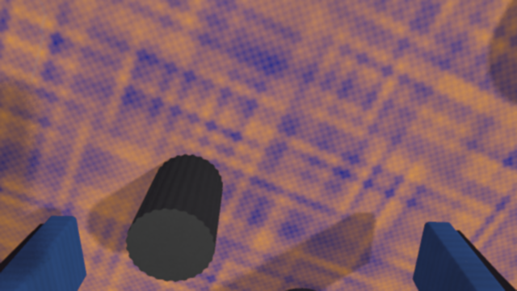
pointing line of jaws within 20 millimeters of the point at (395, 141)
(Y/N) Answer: N
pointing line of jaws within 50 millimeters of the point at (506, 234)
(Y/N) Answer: N
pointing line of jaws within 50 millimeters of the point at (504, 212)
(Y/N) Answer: N
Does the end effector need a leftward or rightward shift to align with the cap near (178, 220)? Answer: left
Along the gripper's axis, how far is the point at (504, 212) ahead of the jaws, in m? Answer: 0.019 meters
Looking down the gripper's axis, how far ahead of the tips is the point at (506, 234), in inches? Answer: 0.7 inches
